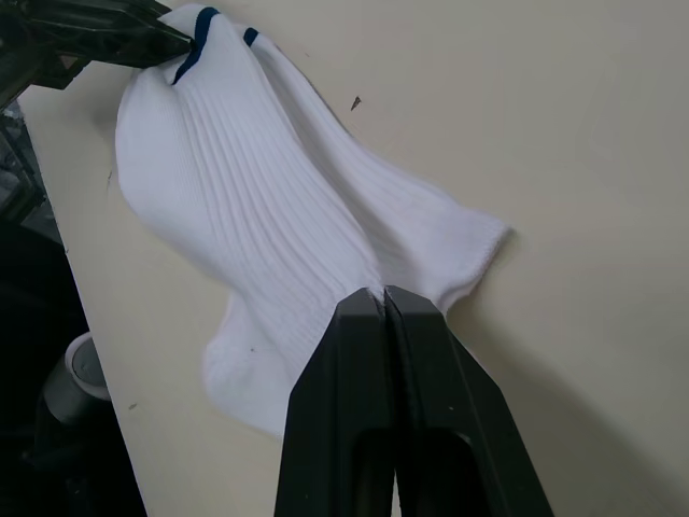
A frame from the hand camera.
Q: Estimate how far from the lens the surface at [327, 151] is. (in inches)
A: 6.3 inches.
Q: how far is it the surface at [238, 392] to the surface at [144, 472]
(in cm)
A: 6.8 centimetres.
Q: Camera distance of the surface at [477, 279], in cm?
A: 12.5 centimetres.
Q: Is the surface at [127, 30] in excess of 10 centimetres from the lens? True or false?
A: True.
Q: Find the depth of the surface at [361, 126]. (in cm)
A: 17.9 centimetres.
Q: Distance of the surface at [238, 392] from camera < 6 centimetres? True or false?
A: False.
